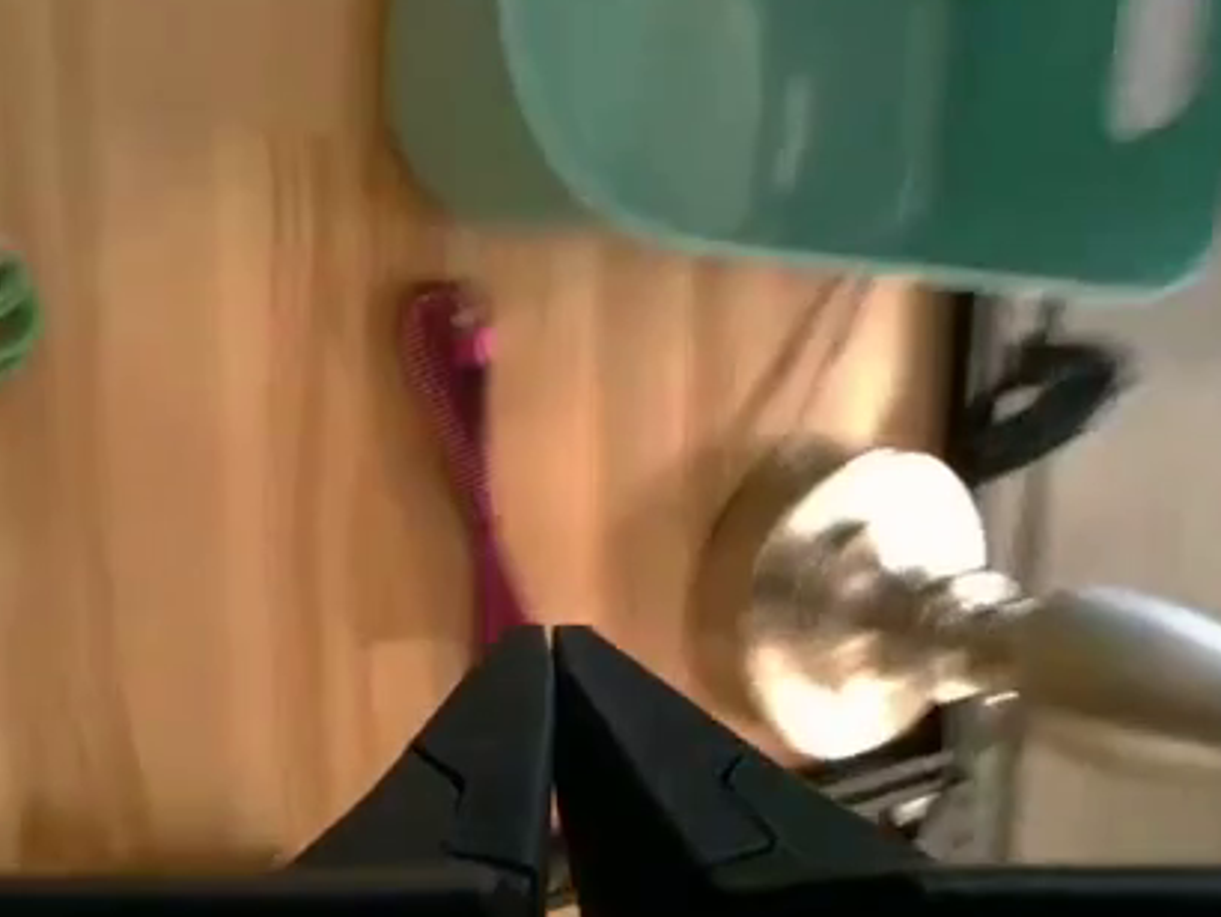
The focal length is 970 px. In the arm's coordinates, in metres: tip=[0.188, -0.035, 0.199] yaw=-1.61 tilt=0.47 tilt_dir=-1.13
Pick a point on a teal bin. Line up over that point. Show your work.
Teal bin: at (957, 120)
Where the gripper would land: (219, 460)
Gap right in the picture ≈ 0.291 m
Gap up in the picture ≈ 0.129 m
Picture right, in the arm's axes = (cos(yaw), sin(yaw)) = (cos(-1.61), sin(-1.61)) = (-0.039, -0.999)
Picture up, in the arm's axes = (-sin(yaw), cos(yaw)) = (0.999, -0.039)
Move = gap right * picture right + gap up * picture up = 0.291 * (-0.039, -0.999) + 0.129 * (0.999, -0.039) = (0.118, -0.296) m
New position = tip + move = (0.188, -0.035) + (0.118, -0.296) = (0.306, -0.331) m
Length of the move = sqrt(0.118^2 + (-0.296)^2) = 0.319 m
Lined up to begin with (within 0.02 m)? 0.319 >= 0.02, so no
